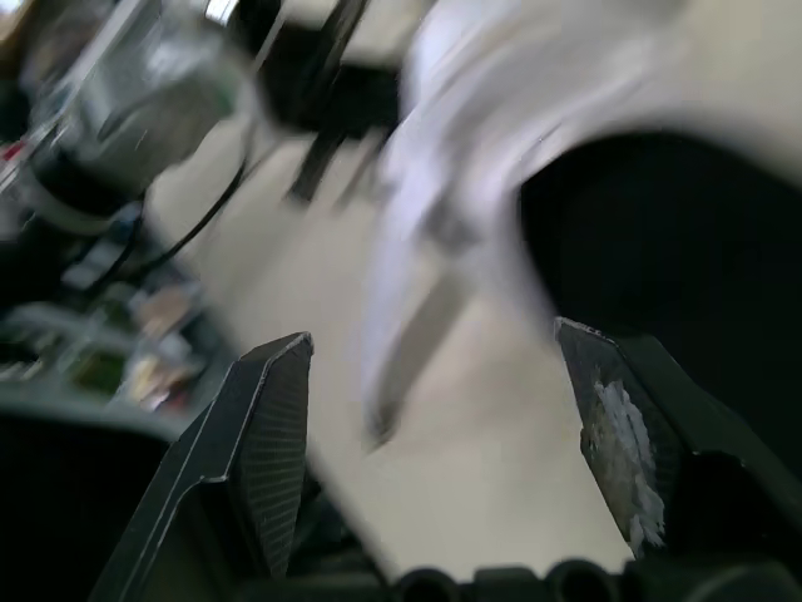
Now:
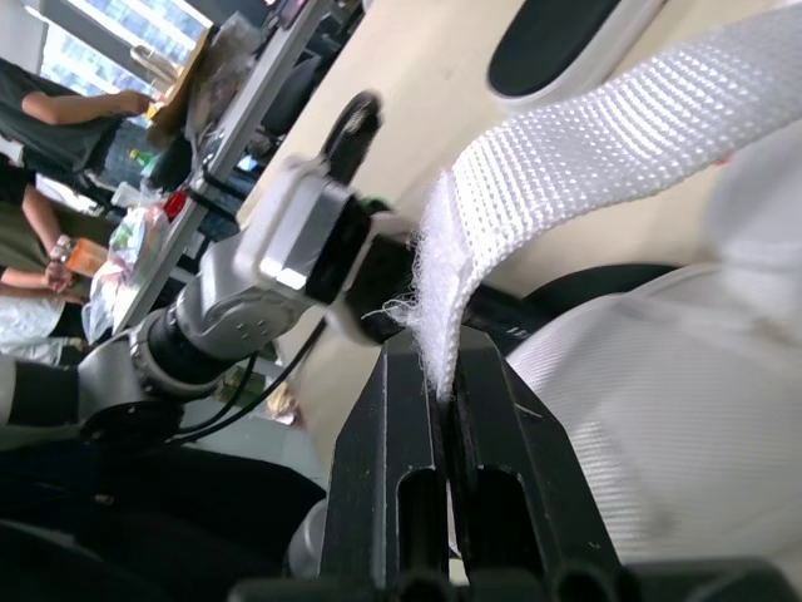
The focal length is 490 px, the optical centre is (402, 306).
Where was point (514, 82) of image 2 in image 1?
out of view
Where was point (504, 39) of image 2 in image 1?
out of view
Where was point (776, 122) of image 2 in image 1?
out of view
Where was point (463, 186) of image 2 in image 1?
moved
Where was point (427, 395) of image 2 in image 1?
on the gripper
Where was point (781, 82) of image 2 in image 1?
out of view
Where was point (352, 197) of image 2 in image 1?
out of view
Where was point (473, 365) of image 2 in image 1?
on the gripper
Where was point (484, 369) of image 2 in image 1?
on the gripper
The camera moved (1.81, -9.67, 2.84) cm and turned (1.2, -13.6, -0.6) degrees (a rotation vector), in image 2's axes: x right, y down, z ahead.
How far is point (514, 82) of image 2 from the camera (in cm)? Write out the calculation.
Same point in image 1: out of view, so can't triangulate
Depth by eye ≈ 27.5 cm
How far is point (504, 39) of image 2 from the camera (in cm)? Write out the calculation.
Same point in image 1: out of view, so can't triangulate
Depth by eye ≈ 30.1 cm
